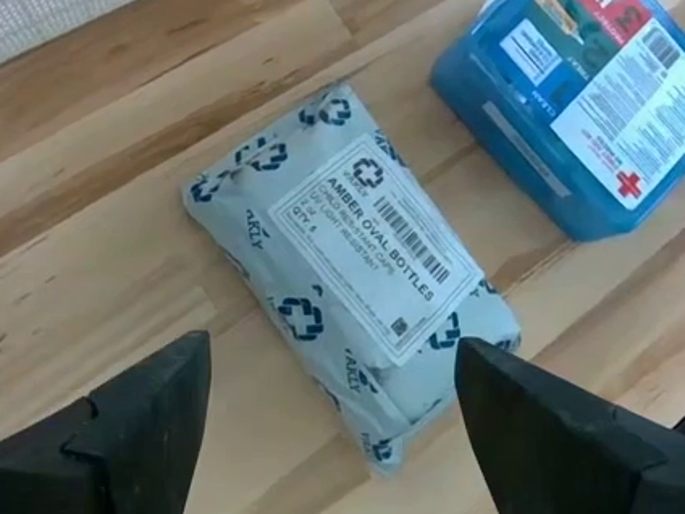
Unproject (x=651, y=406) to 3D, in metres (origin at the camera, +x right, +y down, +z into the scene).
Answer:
(0.200, 0.098, 0.355)

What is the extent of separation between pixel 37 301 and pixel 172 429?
0.22 m

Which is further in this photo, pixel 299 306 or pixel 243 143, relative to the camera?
pixel 243 143

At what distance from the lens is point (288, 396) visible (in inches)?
11.29

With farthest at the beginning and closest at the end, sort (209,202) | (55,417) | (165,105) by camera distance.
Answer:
(165,105)
(209,202)
(55,417)

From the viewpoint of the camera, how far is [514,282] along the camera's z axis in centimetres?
33.9

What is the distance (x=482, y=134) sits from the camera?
339mm

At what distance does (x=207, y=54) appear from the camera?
304 millimetres

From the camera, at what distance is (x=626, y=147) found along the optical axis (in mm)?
326

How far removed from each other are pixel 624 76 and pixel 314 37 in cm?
18.9

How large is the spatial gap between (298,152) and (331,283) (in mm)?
68

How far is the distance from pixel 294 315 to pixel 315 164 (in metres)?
0.08

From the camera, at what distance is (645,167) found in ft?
1.07

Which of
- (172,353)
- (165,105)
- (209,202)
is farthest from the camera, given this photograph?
(165,105)

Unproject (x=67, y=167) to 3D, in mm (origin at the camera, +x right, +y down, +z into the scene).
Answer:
(-150, -49, 272)

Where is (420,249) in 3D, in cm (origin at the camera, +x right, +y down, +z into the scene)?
(4.0, -0.4, 28.0)

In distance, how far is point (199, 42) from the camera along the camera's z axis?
0.997 ft

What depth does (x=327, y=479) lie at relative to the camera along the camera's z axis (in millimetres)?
286

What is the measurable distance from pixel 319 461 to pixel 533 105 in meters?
0.23

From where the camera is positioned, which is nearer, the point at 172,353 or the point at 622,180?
the point at 172,353

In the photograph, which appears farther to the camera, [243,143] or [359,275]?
[243,143]

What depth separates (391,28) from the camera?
342mm

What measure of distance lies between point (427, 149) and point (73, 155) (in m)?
0.21
